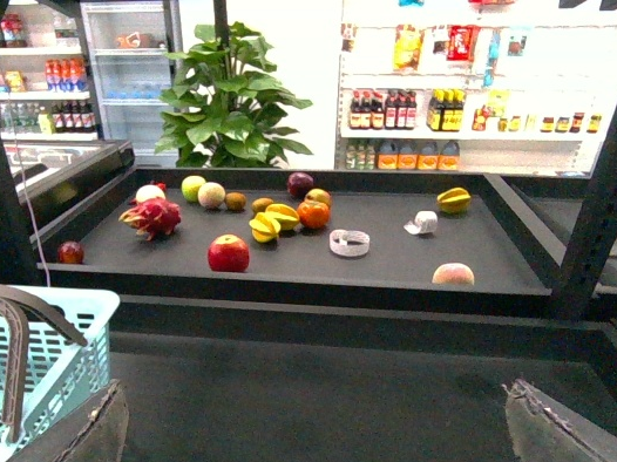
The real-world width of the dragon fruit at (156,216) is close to 9.4 cm.
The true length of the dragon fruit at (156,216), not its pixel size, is 13.5 cm.
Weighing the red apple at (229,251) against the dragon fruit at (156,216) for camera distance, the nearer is the red apple.
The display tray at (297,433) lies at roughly 66.4 cm from the camera.
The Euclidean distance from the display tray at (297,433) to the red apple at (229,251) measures 48.6 cm.
